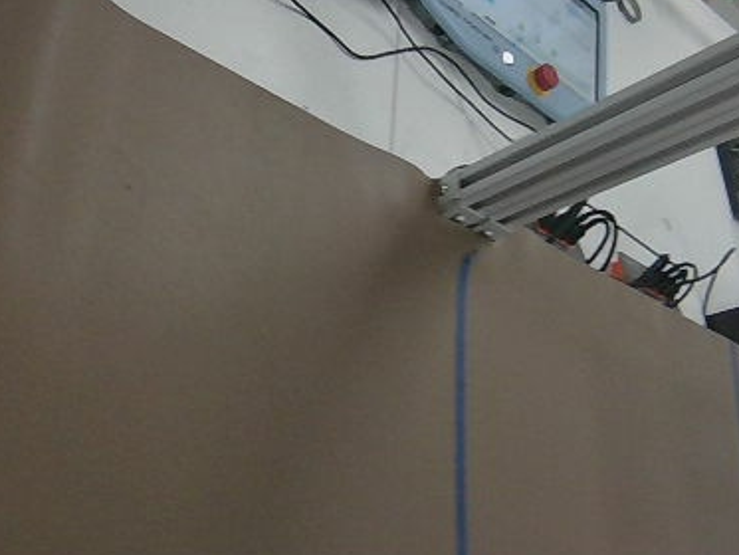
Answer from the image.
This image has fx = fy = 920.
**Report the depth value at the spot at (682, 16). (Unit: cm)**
Roughly 140.8 centimetres.

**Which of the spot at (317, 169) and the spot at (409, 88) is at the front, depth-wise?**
The spot at (317, 169).

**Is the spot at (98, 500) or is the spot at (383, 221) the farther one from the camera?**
The spot at (383, 221).

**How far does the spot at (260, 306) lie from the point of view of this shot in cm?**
Roughly 58.1 centimetres.

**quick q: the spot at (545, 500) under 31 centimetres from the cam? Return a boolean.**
False

